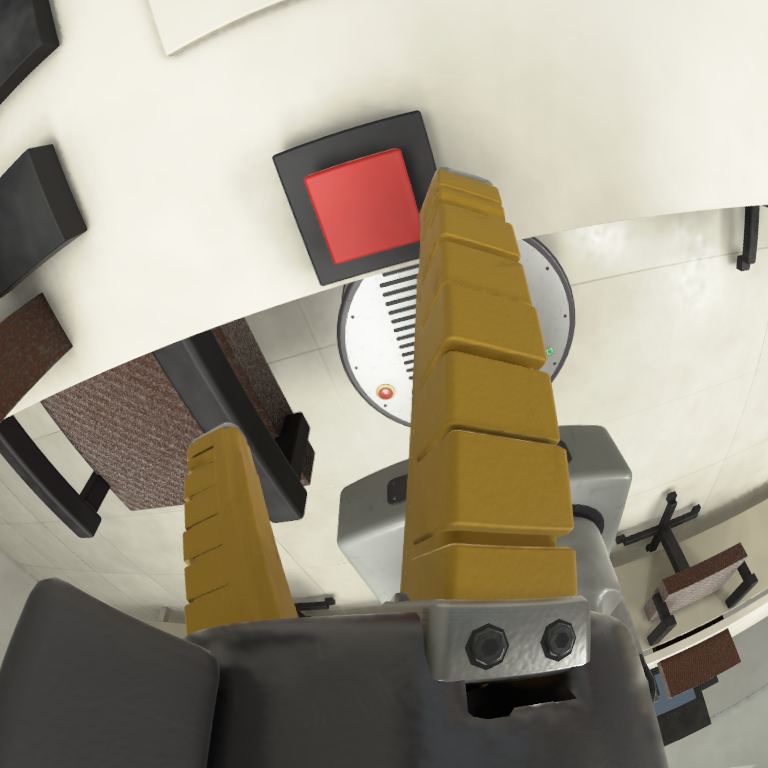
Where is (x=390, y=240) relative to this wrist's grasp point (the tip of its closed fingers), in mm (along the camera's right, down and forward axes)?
(1, -78, 53)

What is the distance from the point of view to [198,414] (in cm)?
44.2

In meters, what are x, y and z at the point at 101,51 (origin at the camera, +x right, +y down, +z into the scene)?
(-0.193, -0.227, 0.151)

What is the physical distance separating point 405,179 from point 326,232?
0.048 m

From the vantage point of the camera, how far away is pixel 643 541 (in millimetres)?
1963

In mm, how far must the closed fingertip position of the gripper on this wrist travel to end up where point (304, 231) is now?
128

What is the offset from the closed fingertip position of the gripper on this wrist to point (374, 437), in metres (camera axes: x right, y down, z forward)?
(-0.035, 0.183, 1.238)

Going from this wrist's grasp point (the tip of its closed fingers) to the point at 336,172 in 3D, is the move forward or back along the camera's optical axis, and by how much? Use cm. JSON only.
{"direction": "forward", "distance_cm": 3.2}

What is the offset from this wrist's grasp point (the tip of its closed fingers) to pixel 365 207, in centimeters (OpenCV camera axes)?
(-1.1, -9.2, 4.3)

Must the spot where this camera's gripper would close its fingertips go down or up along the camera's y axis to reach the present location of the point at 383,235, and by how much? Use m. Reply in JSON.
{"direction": "up", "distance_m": 0.080}

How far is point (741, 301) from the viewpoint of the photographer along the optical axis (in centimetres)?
105.7

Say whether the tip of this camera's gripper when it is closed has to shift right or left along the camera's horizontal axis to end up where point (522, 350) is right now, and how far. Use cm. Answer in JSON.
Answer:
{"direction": "right", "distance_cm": 1.9}

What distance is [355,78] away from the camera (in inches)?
7.31

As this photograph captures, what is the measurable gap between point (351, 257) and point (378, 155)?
0.181 ft

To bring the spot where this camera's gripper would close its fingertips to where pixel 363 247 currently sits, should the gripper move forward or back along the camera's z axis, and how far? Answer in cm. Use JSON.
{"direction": "forward", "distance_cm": 5.5}

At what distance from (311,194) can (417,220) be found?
0.180ft

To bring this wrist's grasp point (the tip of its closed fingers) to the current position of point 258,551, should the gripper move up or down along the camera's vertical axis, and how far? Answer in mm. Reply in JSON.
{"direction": "down", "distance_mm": 38}

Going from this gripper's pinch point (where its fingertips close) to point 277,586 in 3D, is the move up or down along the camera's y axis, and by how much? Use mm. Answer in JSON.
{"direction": "down", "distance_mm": 46}

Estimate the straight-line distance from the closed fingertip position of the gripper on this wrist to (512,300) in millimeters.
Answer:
84

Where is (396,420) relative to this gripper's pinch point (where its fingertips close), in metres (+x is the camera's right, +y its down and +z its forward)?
(0.030, 0.090, 0.873)
